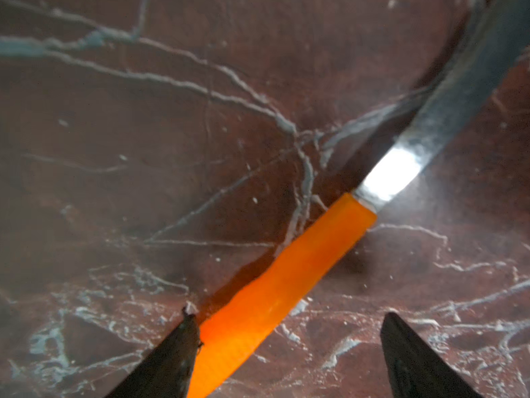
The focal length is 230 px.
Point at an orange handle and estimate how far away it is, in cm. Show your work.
Location: (238, 328)
Edge pixels: (255, 279), (288, 312)
Span in pixels = √((288 − 255)² + (312 − 279)²) = 47 px
Real span ≈ 1.7 cm
Depth = focal length × real span ÷ span in pixels = 230 × 1.7 ÷ 47 = 8.3 cm
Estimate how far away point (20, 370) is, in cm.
13.1
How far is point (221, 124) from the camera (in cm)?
7.1
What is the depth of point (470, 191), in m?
0.083
